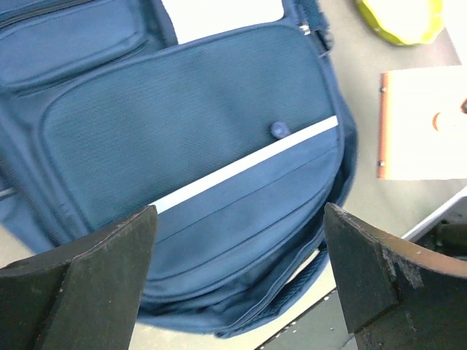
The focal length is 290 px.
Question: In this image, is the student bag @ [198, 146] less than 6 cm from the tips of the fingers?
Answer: no

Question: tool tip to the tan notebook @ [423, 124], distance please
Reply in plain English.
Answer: From the end effector fingertips to the tan notebook @ [423, 124] it is 22.1 cm.

